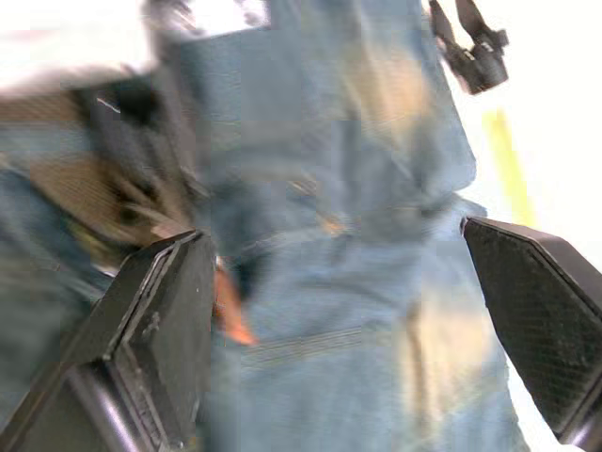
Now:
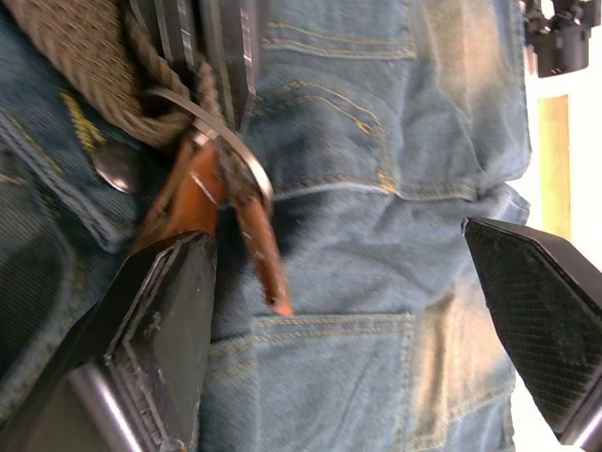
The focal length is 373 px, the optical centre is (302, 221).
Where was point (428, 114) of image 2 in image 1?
[365, 157]
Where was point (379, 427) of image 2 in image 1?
[368, 428]
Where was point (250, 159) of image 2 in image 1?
hidden
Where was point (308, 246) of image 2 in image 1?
[267, 287]
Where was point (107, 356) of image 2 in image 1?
on the gripper
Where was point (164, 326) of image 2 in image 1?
on the gripper
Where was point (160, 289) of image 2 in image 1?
on the gripper
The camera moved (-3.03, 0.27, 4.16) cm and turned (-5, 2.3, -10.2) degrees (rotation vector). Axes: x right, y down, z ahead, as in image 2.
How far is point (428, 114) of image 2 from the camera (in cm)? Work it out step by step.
In image 1: (365, 157)
Lens distortion: small
Corrected for the turn = (365, 157) rotated by (5, -2.3, 10.2) degrees = (364, 135)
Parallax in x = 364 - 428 = -64 px
Pixels from centre = 364 - 302 = 62 px
Depth = (focal length * move right - pixels from centre * move ahead) / parallax = (373 * (-3.03) - 62 * 4.16) / (-64) = (-1130.19 - 257.92) / (-64) = -1388.11 / (-64) = 21.7 cm
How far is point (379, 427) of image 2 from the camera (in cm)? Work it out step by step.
In image 1: (368, 428)
Lens distortion: small
Corrected for the turn = (368, 428) rotated by (5, -2.3, 10.2) degrees = (317, 393)
Parallax in x = 317 - 379 = -62 px
Pixels from centre = 317 - 302 = 15 px
Depth = (focal length * move right - pixels from centre * move ahead) / parallax = (373 * (-3.03) - 15 * 4.16) / (-62) = (-1130.19 - 62.4) / (-62) = -1192.59 / (-62) = 19.2 cm
